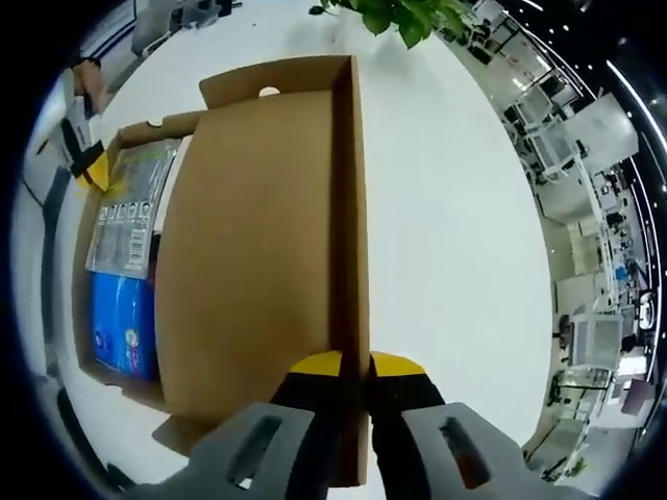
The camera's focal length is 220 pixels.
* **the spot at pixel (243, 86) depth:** 14 centimeters
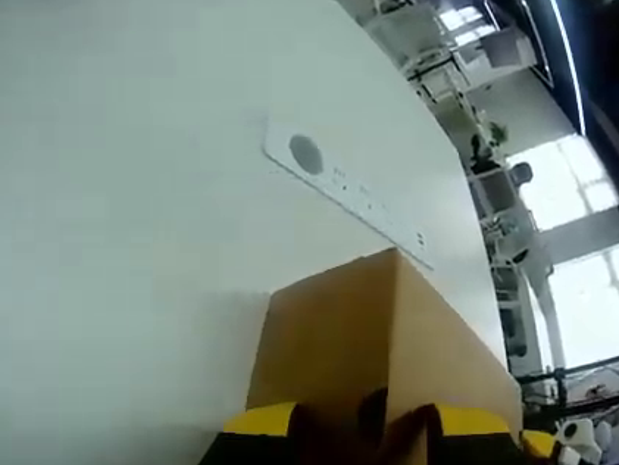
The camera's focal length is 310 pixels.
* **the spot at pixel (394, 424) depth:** 9 centimeters
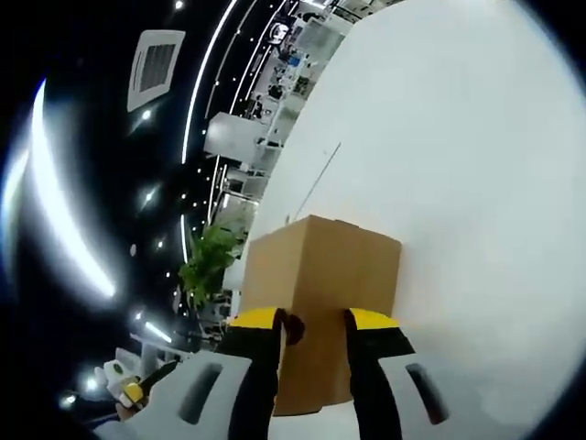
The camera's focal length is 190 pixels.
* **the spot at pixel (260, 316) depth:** 10 centimeters
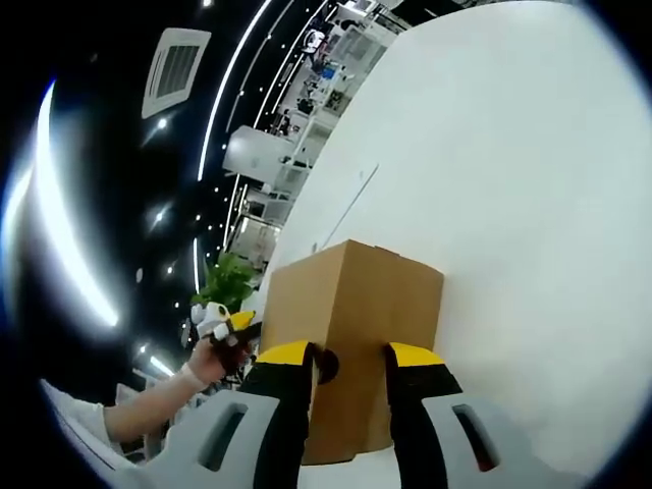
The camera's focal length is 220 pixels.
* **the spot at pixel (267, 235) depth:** 618 centimeters
